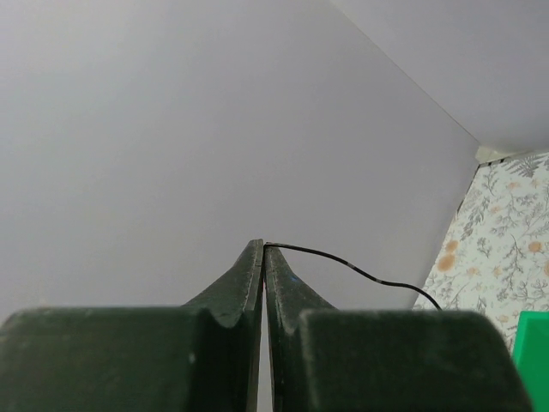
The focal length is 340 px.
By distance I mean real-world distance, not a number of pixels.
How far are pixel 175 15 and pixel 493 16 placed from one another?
1.763 feet

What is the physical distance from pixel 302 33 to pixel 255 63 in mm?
130

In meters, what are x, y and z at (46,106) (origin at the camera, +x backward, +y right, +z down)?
(-0.519, -0.345, -0.160)

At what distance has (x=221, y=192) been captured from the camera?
58.6 cm

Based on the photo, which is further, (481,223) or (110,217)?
(481,223)

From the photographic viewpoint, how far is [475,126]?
0.755 metres

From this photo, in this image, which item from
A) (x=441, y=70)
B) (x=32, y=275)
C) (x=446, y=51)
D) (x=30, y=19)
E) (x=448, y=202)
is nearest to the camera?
(x=32, y=275)

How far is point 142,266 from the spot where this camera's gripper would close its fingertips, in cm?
43.8

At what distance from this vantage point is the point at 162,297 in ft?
1.761

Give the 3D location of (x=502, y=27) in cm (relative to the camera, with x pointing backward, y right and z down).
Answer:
(-54.5, 38.4, -29.7)

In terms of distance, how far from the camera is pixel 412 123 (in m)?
0.736

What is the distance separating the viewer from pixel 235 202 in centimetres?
59.2

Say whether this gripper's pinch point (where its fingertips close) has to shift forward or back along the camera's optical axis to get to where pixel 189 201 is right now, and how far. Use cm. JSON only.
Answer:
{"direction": "forward", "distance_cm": 41.8}

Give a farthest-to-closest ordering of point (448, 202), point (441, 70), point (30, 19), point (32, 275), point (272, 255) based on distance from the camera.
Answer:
point (448, 202)
point (441, 70)
point (30, 19)
point (32, 275)
point (272, 255)

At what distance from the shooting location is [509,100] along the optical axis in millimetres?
647

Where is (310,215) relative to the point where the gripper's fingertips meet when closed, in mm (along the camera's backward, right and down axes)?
(-483, 81, -5)

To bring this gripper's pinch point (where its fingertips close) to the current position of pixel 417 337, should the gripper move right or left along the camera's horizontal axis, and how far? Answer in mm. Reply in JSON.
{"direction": "right", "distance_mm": 16}

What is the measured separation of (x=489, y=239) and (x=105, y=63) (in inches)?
29.25

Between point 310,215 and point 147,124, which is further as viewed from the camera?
point 310,215

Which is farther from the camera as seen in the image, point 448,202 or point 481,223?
point 448,202

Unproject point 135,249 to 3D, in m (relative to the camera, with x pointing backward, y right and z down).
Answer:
(-0.533, -0.210, 0.064)

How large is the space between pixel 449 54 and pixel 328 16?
25.5 centimetres

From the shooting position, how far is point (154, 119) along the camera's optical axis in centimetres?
56.7

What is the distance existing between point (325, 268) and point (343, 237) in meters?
0.071

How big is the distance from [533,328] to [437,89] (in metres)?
0.533

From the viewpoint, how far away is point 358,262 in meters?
0.653

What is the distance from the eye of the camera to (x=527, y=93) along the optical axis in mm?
610
